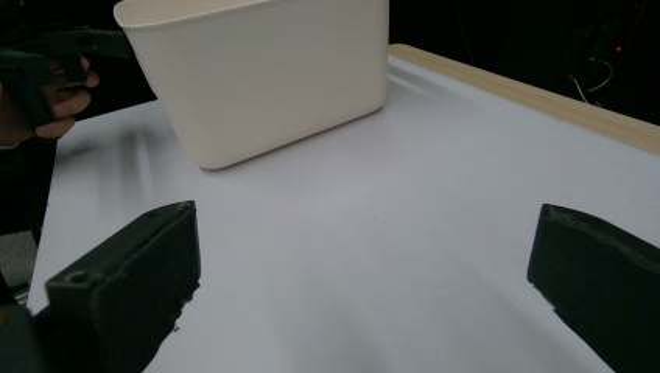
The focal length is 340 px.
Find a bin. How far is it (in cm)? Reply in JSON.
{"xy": [257, 70], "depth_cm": 30.7}
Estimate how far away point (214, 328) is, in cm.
21.5
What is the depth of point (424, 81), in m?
0.47
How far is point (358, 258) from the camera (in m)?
0.24
